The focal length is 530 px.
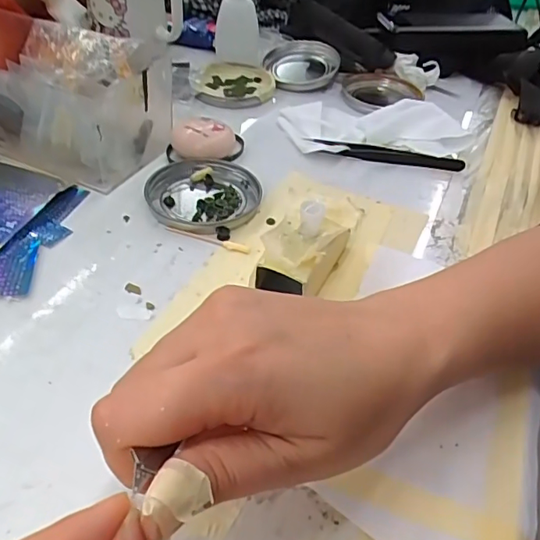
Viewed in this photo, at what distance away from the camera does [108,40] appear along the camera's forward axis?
399mm

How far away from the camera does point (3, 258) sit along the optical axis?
1.032 ft

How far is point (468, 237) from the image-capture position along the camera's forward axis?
0.37 m

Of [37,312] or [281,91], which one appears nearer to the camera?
[37,312]

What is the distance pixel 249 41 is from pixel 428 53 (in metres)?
0.19

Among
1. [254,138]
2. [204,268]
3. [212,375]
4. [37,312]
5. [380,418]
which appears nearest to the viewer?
[212,375]

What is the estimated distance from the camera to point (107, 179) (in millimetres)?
380

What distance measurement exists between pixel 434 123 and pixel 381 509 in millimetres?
338

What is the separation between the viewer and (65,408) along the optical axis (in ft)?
0.81

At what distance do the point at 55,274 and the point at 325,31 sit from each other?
1.250ft

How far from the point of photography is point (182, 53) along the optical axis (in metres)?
0.57

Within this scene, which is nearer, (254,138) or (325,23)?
(254,138)

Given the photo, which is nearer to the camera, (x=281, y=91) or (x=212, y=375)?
(x=212, y=375)

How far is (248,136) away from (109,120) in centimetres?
12.8

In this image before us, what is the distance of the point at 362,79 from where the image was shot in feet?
1.79

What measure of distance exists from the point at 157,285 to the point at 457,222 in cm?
21.7

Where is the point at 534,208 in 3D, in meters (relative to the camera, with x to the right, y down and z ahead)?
(0.199, -0.046, 0.397)

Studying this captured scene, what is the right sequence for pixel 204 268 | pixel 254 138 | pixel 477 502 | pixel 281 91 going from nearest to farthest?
pixel 477 502 → pixel 204 268 → pixel 254 138 → pixel 281 91

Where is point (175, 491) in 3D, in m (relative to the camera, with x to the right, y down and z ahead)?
(-0.026, 0.061, 0.145)

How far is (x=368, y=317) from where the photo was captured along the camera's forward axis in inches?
7.99

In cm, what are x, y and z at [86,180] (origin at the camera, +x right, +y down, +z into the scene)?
(-13.2, -6.4, 37.9)

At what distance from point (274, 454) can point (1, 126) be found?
33.5 cm

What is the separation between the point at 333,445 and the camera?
17.1 centimetres
